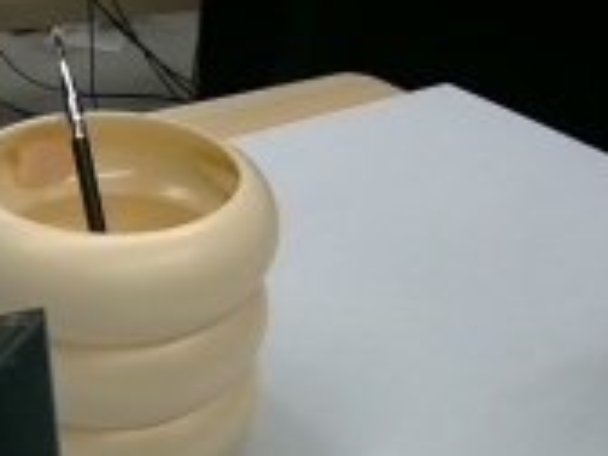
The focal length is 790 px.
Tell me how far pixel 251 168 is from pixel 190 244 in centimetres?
4.8

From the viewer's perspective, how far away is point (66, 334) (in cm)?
20.9

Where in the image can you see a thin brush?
[77, 139]

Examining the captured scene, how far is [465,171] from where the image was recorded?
0.512 m

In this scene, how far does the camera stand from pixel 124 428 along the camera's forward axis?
0.761 feet

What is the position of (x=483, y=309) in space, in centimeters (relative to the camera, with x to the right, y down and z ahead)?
(8.6, 4.0, 37.9)

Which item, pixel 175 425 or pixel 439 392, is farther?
pixel 439 392

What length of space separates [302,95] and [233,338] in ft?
1.413

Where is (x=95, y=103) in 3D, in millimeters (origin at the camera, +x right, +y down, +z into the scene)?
(-567, -337, 2165)

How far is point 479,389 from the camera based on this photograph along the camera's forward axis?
12.85 inches

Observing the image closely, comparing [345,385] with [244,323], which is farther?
[345,385]

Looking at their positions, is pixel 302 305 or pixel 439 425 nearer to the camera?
pixel 439 425

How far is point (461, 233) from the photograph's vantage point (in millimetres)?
442

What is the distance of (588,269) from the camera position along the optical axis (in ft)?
1.398

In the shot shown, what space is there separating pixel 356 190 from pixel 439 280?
0.310ft

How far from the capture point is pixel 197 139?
271mm

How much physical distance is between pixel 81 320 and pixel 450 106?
1.495 ft

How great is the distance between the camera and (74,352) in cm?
21.6
